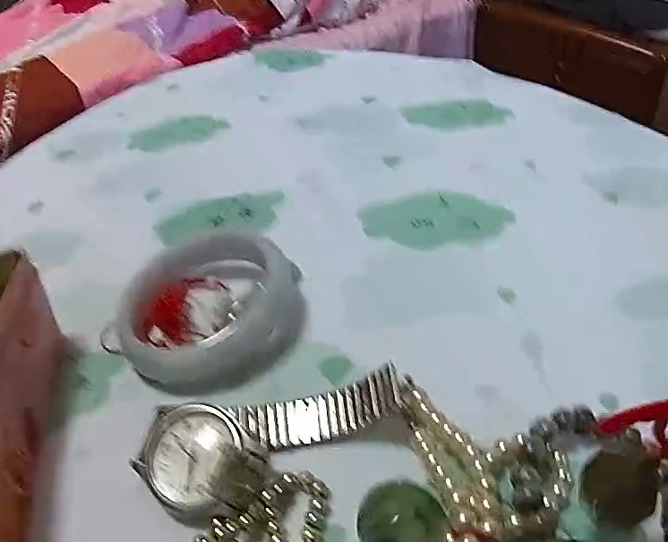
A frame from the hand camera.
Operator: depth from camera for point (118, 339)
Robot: Approx. 22.0 cm.
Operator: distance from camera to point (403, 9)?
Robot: Approx. 126.0 cm.
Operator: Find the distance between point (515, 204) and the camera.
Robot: Approx. 26.6 cm.
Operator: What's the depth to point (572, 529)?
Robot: Approx. 13.3 cm.
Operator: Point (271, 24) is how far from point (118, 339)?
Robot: Approx. 102.0 cm.
